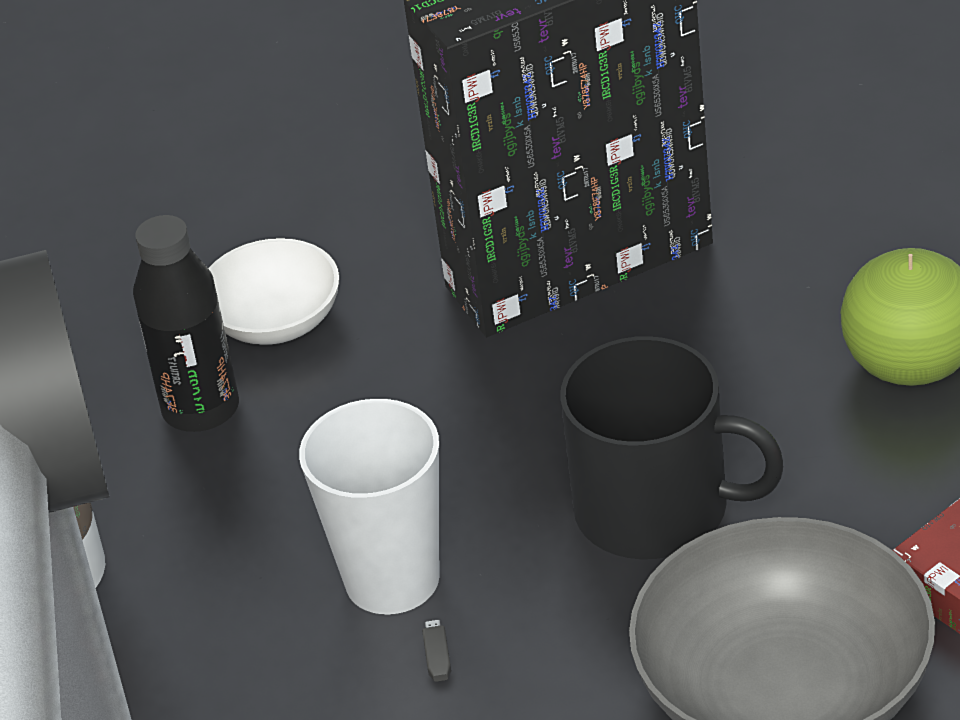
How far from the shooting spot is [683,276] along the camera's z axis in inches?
75.60

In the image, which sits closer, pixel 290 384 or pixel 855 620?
pixel 855 620

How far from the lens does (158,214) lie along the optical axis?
2018 millimetres

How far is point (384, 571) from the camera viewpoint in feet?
5.594

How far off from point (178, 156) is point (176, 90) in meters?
0.073

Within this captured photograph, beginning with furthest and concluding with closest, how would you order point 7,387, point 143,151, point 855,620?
point 143,151, point 855,620, point 7,387

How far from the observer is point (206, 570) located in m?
1.775

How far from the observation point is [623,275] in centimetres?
191.9

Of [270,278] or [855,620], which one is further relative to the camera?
[270,278]

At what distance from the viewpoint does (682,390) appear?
176.3cm

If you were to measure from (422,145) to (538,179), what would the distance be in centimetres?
22.0

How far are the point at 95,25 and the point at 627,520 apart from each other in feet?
2.174

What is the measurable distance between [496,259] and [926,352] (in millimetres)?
267

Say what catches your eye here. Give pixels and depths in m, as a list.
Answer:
- mug (657,475): 1.701 m
- plug (436,651): 1.700 m

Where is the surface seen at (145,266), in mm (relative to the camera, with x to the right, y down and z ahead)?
(-195, -54, 1793)

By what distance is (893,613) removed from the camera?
5.467 ft

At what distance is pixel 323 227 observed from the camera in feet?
6.533

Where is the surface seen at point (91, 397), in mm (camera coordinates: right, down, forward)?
(-239, 23, 1894)
